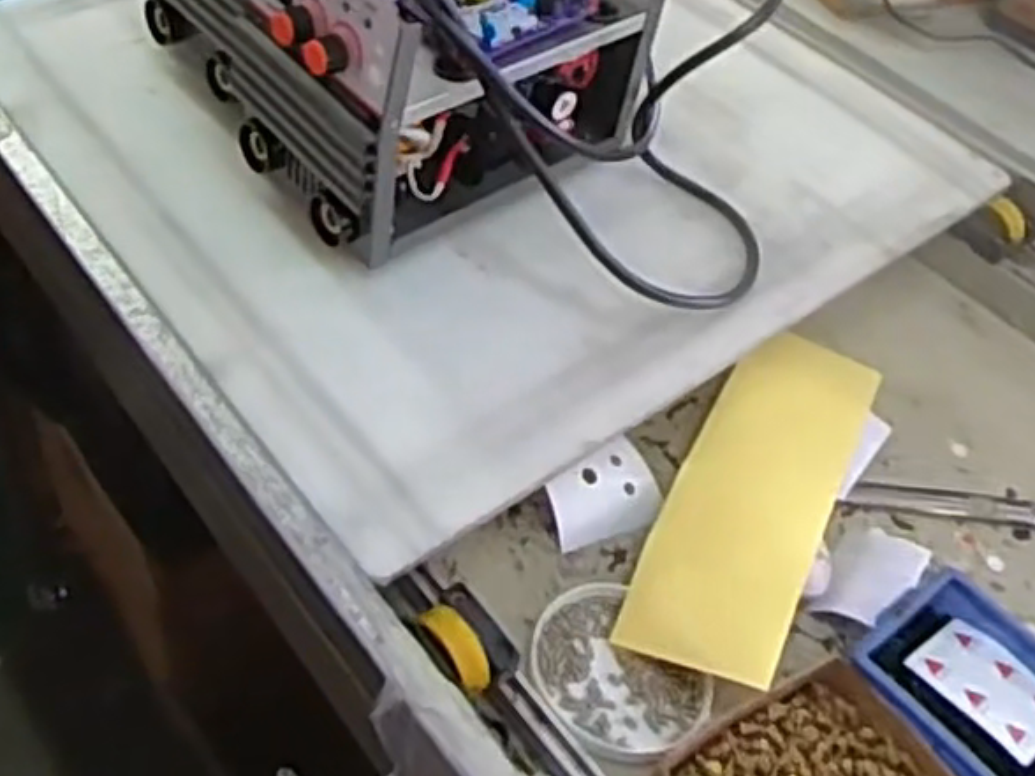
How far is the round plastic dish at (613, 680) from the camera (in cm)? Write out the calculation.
Opposite edges: (549, 602), (680, 745)
Actual size ≈ 10.7 cm
Size in the image = √((680 − 549)² + (745 − 602)²) = 194 px
Focal length ≈ 1140 px
Depth = focal length × actual size / size in the image = 1140 × 10.7 / 194 = 62.9 cm
